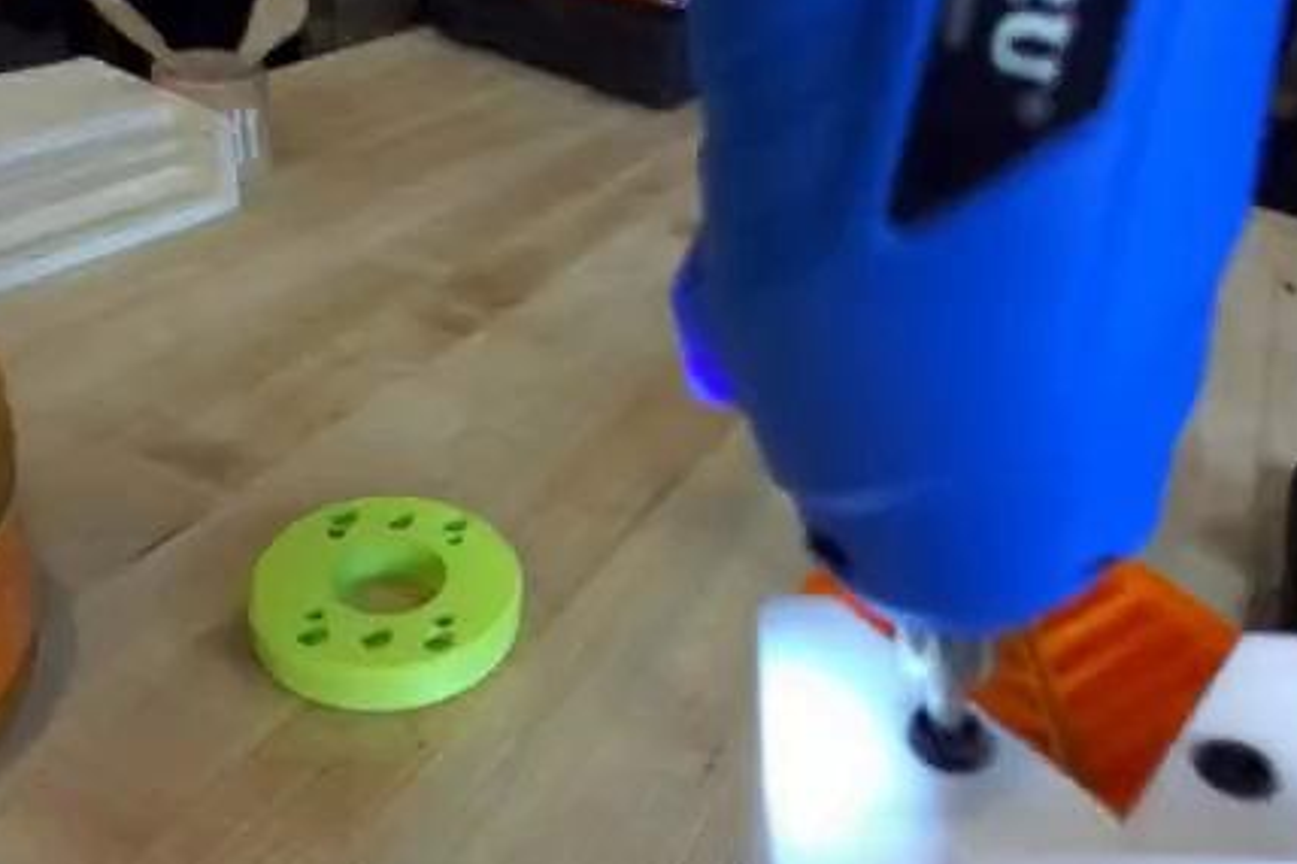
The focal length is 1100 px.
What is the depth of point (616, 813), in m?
0.331
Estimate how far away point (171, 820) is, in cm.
30.9
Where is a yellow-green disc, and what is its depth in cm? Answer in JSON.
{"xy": [389, 571], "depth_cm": 38.7}
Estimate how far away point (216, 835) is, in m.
0.307
